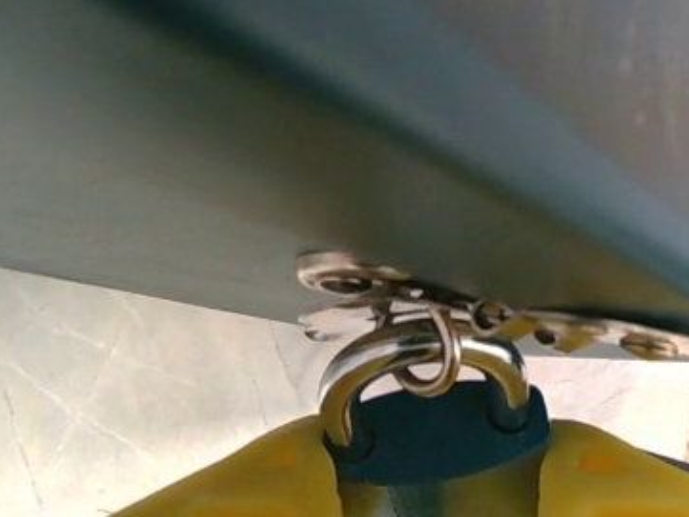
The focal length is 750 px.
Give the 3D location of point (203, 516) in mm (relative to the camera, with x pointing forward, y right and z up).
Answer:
(74, -13, -24)

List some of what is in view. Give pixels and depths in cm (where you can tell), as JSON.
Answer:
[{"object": "shackle", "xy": [388, 363], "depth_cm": 7.4}, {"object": "tin", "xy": [411, 10]}, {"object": "padlock", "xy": [439, 458], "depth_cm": 8.0}]

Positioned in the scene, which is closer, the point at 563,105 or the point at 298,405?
the point at 563,105

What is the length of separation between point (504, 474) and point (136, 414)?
0.281 ft

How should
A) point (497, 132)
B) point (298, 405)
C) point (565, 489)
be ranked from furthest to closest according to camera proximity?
1. point (298, 405)
2. point (565, 489)
3. point (497, 132)

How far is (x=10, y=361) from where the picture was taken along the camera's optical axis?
0.125 m

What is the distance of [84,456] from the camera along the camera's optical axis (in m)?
0.140

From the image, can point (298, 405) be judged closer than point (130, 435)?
No

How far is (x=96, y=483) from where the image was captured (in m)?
0.143

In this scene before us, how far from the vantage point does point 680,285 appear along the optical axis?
64 millimetres

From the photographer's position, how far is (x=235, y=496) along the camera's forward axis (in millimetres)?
76

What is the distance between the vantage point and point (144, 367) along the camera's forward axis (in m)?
0.146

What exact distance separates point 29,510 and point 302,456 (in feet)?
0.233

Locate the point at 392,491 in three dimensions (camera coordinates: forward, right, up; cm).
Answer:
(8.0, 0.5, -2.4)

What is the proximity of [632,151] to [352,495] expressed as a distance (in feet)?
0.139

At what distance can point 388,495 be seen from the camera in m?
0.080

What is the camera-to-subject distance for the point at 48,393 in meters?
0.132
